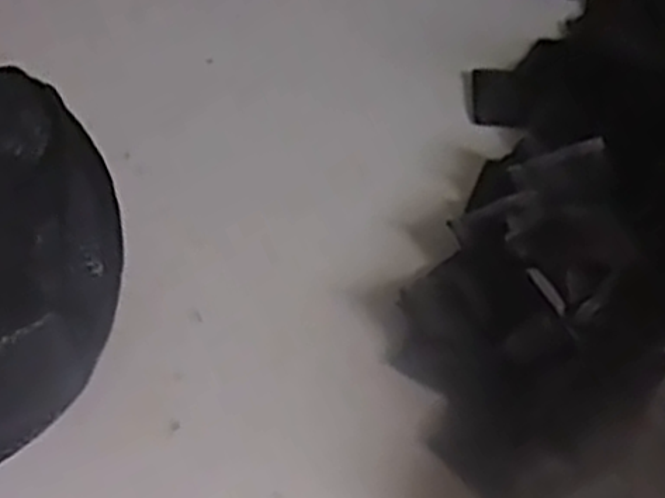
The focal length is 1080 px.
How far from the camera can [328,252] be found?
57.2 centimetres

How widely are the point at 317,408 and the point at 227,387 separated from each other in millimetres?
44

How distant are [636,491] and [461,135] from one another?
0.260 m

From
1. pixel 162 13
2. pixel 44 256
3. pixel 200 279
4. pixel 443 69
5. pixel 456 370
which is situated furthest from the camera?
pixel 162 13

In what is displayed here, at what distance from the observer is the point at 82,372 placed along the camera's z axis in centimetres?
49.6

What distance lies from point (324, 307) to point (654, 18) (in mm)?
304

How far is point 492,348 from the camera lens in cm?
50.6

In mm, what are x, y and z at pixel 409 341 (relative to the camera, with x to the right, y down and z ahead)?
(37, 44, 526)

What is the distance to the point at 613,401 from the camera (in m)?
0.463

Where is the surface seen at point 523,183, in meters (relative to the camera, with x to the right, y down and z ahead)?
(0.101, -0.035, 0.576)

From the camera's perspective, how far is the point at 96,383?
503mm

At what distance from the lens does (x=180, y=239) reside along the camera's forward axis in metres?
0.581

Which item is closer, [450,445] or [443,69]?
[450,445]

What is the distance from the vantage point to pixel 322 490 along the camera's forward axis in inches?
18.92

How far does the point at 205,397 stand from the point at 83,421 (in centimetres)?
5.7

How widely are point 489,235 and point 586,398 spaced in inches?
4.37

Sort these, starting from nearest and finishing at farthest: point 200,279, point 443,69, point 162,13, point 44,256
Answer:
point 44,256 → point 200,279 → point 443,69 → point 162,13

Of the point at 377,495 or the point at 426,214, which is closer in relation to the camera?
the point at 377,495

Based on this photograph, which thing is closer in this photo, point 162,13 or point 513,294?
point 513,294

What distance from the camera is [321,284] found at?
0.558 metres

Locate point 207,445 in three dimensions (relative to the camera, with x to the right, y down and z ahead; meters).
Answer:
(-0.057, 0.089, 0.494)

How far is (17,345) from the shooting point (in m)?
0.461

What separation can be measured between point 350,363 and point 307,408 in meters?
0.033
